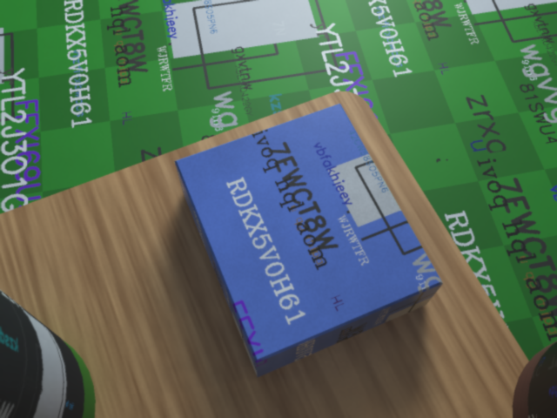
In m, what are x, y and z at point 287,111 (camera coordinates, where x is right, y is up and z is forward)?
(0.004, 0.046, 0.279)

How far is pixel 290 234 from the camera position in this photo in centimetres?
22.1

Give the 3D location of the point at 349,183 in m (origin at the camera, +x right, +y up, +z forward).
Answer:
(0.027, 0.010, 0.231)

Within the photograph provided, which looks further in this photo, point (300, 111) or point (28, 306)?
point (300, 111)

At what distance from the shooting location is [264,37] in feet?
0.979

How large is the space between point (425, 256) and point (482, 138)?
85 mm

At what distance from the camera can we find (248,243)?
22.0 centimetres

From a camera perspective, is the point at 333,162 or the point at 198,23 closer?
the point at 333,162

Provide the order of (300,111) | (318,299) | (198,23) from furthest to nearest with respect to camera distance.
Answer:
1. (198,23)
2. (300,111)
3. (318,299)

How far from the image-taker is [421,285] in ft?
0.701

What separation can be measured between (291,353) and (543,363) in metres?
0.087

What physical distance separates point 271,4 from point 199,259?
0.469 ft

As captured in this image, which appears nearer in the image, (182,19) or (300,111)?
(300,111)

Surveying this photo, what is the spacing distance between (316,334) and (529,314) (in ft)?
0.304

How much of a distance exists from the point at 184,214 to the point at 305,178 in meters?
0.057

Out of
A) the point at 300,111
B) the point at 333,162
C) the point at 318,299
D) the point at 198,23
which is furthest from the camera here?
the point at 198,23

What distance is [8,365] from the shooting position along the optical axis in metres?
0.146

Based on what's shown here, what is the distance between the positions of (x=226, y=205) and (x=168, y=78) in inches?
3.60

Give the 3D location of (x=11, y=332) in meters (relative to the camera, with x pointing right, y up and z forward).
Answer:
(-0.067, -0.031, 0.151)

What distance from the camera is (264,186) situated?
23.0 centimetres

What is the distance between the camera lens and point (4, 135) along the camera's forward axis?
271 millimetres

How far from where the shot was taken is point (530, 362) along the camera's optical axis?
225 mm

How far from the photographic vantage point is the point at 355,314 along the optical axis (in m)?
0.208
